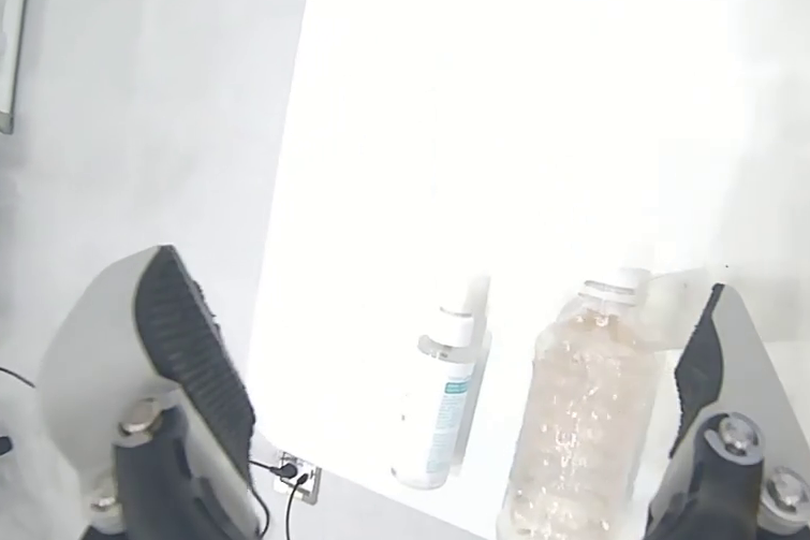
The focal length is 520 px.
What width must the gripper clear to close on the smaller bottle near (443, 366)?
A: 0.019 m
B: 0.040 m
B
How long is the smaller bottle near (443, 366) at its longest point?
A: 0.190 m
B: 0.116 m
C: 0.310 m
D: 0.505 m
B
